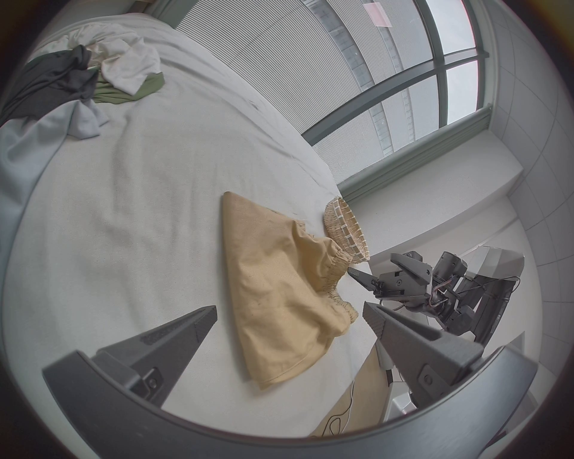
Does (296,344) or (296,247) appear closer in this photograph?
(296,344)

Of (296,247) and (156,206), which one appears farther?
(296,247)

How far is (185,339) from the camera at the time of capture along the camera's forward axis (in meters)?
0.055

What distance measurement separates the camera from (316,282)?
0.264 metres

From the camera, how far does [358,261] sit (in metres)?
0.492

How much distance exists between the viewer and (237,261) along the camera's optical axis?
17.1 centimetres

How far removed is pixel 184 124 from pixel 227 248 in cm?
23.7

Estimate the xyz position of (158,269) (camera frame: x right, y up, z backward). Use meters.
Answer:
(-0.123, -0.038, -0.120)

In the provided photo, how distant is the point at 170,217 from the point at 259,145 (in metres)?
0.339

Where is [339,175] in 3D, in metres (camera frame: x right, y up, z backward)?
(0.621, 0.629, -1.686)

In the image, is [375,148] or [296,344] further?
[375,148]

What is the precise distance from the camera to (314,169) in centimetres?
82.3

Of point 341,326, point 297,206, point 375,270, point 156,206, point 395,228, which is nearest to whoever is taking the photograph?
point 156,206

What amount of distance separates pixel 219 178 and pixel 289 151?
0.443 meters

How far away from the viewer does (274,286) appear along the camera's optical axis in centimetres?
17.9

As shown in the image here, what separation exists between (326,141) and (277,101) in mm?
579

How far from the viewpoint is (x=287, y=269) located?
8.49 inches

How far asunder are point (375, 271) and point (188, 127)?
2.631 meters

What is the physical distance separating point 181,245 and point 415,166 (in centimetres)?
230.7

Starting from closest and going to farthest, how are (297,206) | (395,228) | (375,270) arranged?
(297,206)
(395,228)
(375,270)

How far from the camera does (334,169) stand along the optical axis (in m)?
1.600

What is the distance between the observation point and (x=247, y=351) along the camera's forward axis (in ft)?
0.439

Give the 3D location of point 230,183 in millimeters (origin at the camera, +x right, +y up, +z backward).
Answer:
(-96, 80, -250)
